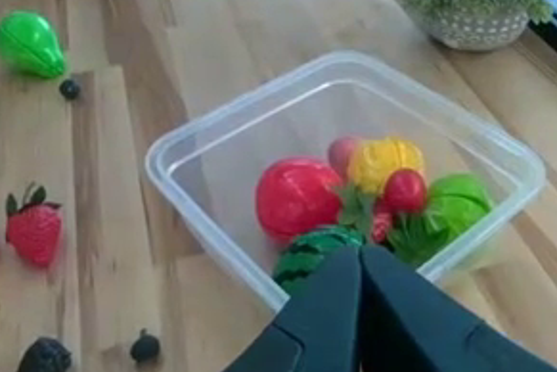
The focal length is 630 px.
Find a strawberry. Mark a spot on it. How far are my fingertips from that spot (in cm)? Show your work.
Where the fingertips would meet: at (361, 273), depth ≈ 10.9 cm
Strawberry: at (35, 223), depth ≈ 37.3 cm
Forward = object depth - fingertip depth = 37.3 - 10.9 = 26.4 cm
Right of the fingertips ≈ -16.9 cm
Down from the fingertips ≈ 1.6 cm
Total distance = √(forward² + right² + down²) = √(26.4² + (-16.9)² + 1.6²) = 31.4 cm
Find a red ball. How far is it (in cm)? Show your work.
Location: (299, 183)
Edges: (256, 212), (340, 178)
Span in pixels = √((340 - 256)² + (212 - 178)²) = 91 px
Real span ≈ 5.3 cm
Depth = focal length · real span / span in pixels = 630 · 5.3 / 91 = 36.7 cm
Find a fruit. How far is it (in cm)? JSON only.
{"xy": [404, 192], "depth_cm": 34.1}
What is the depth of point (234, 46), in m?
0.56
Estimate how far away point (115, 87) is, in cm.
51.6
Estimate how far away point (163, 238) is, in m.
0.39
